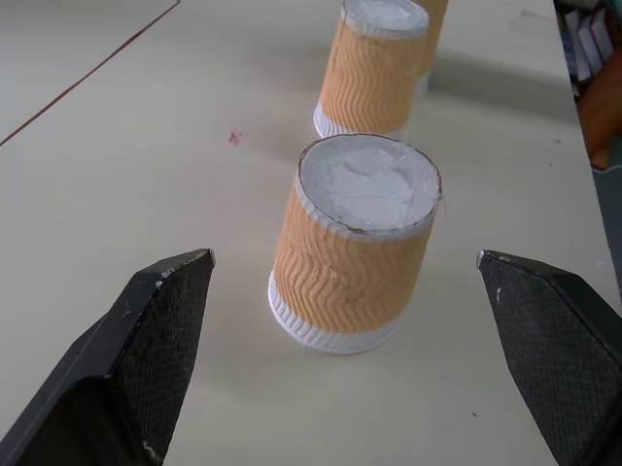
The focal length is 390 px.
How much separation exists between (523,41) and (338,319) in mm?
418

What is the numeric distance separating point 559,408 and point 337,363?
0.12 meters

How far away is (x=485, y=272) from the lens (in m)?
0.09

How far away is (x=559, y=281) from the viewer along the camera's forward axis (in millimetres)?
73

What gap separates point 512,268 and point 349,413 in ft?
0.39

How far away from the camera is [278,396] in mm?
175

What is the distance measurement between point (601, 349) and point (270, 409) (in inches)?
5.59

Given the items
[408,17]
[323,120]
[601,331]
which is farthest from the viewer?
[323,120]

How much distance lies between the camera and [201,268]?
0.303 feet

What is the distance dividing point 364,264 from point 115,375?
0.10m

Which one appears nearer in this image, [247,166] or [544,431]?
[544,431]

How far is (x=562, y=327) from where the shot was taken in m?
0.07

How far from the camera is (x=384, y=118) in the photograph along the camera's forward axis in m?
0.25

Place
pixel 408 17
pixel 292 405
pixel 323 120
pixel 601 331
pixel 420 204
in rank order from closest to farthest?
pixel 601 331 → pixel 420 204 → pixel 292 405 → pixel 408 17 → pixel 323 120

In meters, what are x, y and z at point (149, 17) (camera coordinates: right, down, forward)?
(-0.157, -0.208, 0.365)

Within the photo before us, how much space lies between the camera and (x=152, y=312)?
66 millimetres

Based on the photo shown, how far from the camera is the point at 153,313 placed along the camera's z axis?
6.7 cm

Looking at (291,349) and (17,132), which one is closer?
(291,349)

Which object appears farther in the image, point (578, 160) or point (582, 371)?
point (578, 160)

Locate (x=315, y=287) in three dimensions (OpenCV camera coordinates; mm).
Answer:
(1, 22, 156)

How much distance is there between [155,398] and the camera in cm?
6.6

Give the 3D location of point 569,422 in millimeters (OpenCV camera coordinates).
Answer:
(46, 34, 67)
